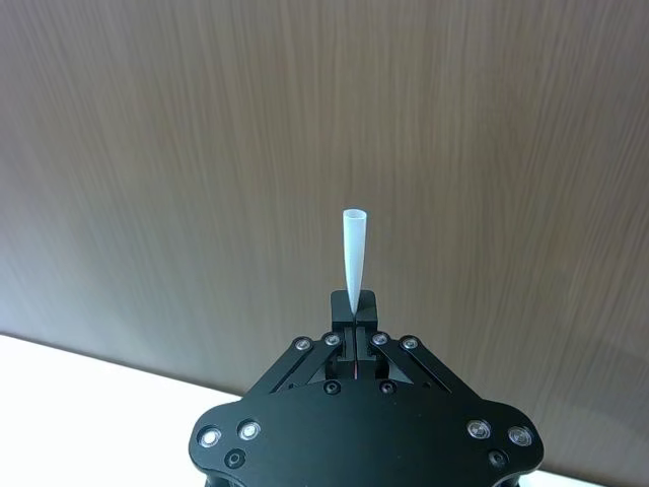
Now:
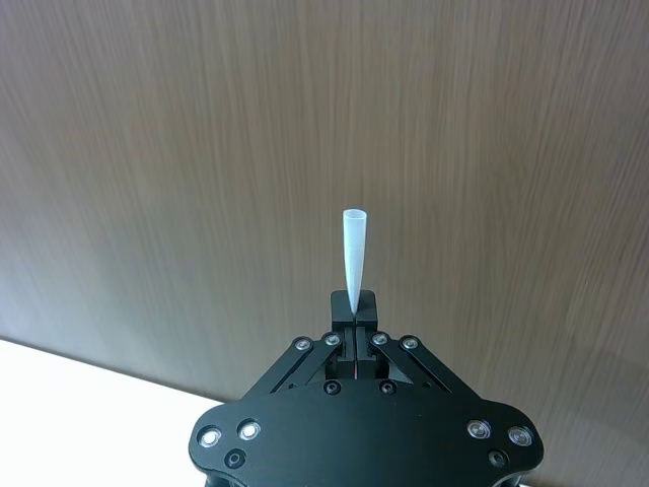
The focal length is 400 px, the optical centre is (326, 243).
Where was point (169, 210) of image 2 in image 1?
[149, 192]
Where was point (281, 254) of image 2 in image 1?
[267, 235]
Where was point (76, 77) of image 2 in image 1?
[41, 49]
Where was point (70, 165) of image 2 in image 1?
[43, 147]
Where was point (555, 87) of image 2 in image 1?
[557, 41]
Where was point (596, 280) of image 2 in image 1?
[601, 254]
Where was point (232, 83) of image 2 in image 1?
[207, 50]
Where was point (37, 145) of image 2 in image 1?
[6, 126]
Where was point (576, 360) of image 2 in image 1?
[579, 339]
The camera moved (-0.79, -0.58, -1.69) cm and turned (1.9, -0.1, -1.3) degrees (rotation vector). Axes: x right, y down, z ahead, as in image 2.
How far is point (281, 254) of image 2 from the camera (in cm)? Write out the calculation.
Same point in image 1: (267, 235)
Lens distortion: small
Without the rotation = (267, 235) rotated by (-1.9, 0.1, 1.3) degrees = (268, 247)
Disparity in x = 268 - 281 = -13 px
Pixels from centre = 268 - 326 = -58 px
Depth = (focal length · move right - pixels from centre · move ahead) / disparity = (400 · (-0.79) - (-58) · (-1.69)) / (-13) = (-316 - 98.02) / (-13) = -414.02 / (-13) = 31.8 cm
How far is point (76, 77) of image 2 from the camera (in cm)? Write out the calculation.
Same point in image 1: (41, 49)
Lens distortion: small
Without the rotation = (41, 49) rotated by (-1.9, 0.1, 1.3) degrees = (51, 59)
Disparity in x = 51 - 76 = -25 px
Pixels from centre = 51 - 326 = -275 px
Depth = (focal length · move right - pixels from centre · move ahead) / disparity = (400 · (-0.79) - (-275) · (-1.69)) / (-25) = (-316 - 464.75) / (-25) = -780.75 / (-25) = 31.2 cm
